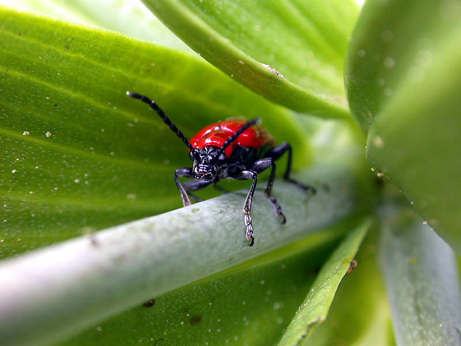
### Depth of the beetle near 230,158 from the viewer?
About 36 mm

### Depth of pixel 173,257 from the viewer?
About 23 mm

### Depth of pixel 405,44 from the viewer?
About 22 mm

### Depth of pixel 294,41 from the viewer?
About 30 mm

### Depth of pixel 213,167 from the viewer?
About 34 mm

